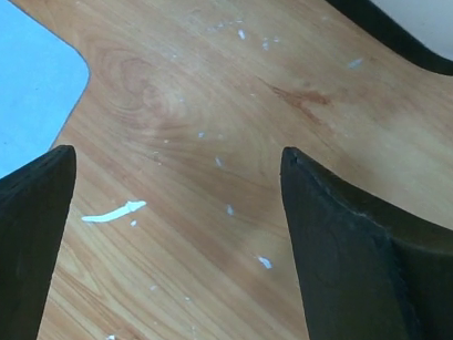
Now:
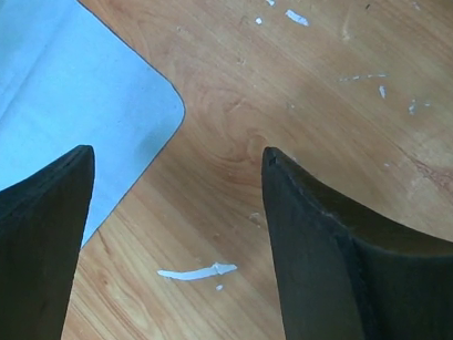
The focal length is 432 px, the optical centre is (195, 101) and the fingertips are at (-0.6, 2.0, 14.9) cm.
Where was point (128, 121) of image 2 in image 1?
[44, 87]
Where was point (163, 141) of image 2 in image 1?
[74, 100]
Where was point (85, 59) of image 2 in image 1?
[4, 38]
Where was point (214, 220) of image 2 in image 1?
[123, 164]
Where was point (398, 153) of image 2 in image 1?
[259, 83]
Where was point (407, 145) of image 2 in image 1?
[265, 76]
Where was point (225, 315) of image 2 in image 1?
[141, 247]
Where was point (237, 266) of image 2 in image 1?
[146, 201]
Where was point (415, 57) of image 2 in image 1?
[262, 3]
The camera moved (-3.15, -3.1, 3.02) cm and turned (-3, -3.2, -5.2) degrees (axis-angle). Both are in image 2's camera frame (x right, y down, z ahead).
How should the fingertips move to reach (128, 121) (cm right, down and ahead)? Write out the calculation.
Match in image 1: (44, 87)
Lens distortion: small
Corrected for the turn = (44, 87) rotated by (3, 3.2, 5.2) degrees = (73, 52)
Disparity in y = 52 - 121 = -69 px
Pixels from centre = 52 - 101 = -49 px
Depth = (focal length * move down - pixels from centre * move ahead) / disparity = (432 * (-3.1) - (-49) * 3.02) / (-69) = (-1339.2 - (-147.98)) / (-69) = -1191.22 / (-69) = 17.3 cm
Right of the camera = (x - centre x) * depth / focal length = (128 - 195) * 17.3 / 432 = -2.7 cm
Down from the camera = (y - centre y) * depth / focal length = (121 - 101) * 17.3 / 432 = 0.8 cm
From the fingertips = (right, down, depth) - fingertips = (-2.7, 0.8, 17.3) - (-0.6, 2.0, 14.9) = (-2.1, -1.2, 2.4) cm
Between the fingers? no
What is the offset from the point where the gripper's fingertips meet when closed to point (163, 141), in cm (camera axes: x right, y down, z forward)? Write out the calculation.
Match in image 1: (74, 100)
Lens distortion: small
Corrected for the turn = (74, 100) rotated by (3, 3.2, 5.2) degrees = (101, 68)
Disparity in y = 68 - 141 = -73 px
Pixels from centre = 68 - 101 = -33 px
Depth = (focal length * move down - pixels from centre * move ahead) / disparity = (432 * (-3.1) - (-33) * 3.02) / (-73) = (-1339.2 - (-99.66)) / (-73) = -1239.54 / (-73) = 17.0 cm
Right of the camera = (x - centre x) * depth / focal length = (163 - 195) * 17.0 / 432 = -1.3 cm
Down from the camera = (y - centre y) * depth / focal length = (141 - 101) * 17.0 / 432 = 1.6 cm
From the fingertips = (right, down, depth) - fingertips = (-1.3, 1.6, 17.0) - (-0.6, 2.0, 14.9) = (-0.7, -0.4, 2.1) cm
Between the fingers? no
